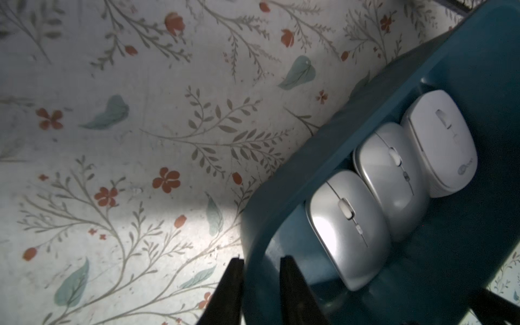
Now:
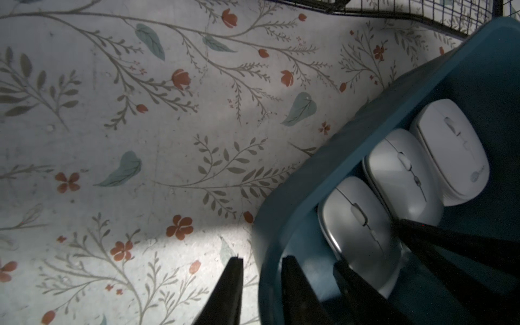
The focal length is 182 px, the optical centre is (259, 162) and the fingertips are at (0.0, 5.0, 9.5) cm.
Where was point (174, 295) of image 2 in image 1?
[158, 246]
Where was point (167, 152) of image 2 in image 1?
[157, 101]
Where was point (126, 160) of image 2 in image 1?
[113, 104]
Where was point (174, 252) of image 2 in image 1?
[159, 204]
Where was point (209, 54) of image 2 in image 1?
[206, 0]
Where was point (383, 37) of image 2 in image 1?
[392, 7]
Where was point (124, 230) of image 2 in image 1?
[109, 177]
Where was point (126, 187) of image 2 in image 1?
[112, 132]
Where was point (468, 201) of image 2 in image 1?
[454, 193]
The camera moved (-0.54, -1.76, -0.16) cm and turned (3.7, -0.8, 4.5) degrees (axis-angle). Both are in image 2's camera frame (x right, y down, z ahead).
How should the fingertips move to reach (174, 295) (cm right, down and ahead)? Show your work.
Same point in image 1: (158, 246)
Lens distortion: small, but non-square pixels can throw off triangulation
Estimated depth ~ 12.5 cm
Right of the camera ~ -5.8 cm
Down from the camera ~ 8.6 cm
Offset = (right, down, depth) - fingertips = (-5.8, 8.6, 12.5) - (0.0, 5.0, 9.5) = (-5.8, 3.6, 3.0) cm
Is that point where the fingertips would close? no
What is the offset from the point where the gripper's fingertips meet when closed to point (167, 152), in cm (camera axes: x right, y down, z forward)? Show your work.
Same point in image 1: (157, 101)
Lens distortion: small, but non-square pixels can throw off triangulation
Estimated depth ~ 12.0 cm
Right of the camera = (x - centre x) * depth / focal length = (167 - 259) * 12.0 / 182 = -6.1 cm
Down from the camera = (y - centre y) * depth / focal length = (152 - 162) * 12.0 / 182 = -0.7 cm
Offset = (right, down, depth) - fingertips = (-6.1, -0.7, 12.0) - (0.0, 5.0, 9.5) = (-6.1, -5.7, 2.5) cm
Is that point where the fingertips would close? no
